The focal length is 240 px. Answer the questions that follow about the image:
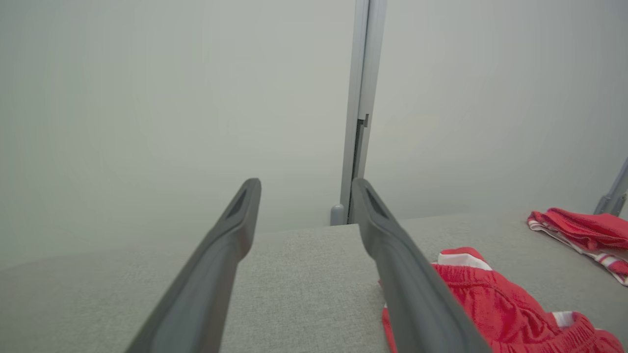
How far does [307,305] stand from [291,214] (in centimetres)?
42.7

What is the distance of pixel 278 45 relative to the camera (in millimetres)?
516

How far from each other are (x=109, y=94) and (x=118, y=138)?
0.096 m

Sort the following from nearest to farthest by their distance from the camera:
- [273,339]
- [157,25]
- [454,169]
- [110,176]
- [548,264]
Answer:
[273,339], [548,264], [157,25], [110,176], [454,169]

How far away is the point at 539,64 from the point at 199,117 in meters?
0.905

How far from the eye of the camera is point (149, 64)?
484 millimetres

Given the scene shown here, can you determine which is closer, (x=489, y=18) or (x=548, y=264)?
(x=548, y=264)

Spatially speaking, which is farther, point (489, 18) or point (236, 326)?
point (489, 18)

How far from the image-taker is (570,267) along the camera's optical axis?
31.7cm

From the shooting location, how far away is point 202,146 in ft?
1.857

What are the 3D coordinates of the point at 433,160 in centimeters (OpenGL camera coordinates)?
(35.0, 3.4, -69.7)

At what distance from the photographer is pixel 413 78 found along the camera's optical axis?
1.957ft

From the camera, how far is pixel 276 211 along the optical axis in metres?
0.667

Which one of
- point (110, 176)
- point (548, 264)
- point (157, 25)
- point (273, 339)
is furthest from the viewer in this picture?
point (110, 176)

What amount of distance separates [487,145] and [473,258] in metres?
0.599

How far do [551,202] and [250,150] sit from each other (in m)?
1.063

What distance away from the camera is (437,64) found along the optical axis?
1.943 ft

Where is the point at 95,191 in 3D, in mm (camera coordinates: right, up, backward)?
(-528, -48, -561)

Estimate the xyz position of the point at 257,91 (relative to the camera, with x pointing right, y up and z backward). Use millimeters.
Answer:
(-129, 183, -542)

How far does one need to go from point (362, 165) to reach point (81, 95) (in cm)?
66.8

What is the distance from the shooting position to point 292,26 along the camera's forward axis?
1.660 ft

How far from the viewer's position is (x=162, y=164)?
1.854 ft

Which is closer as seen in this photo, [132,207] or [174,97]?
[174,97]
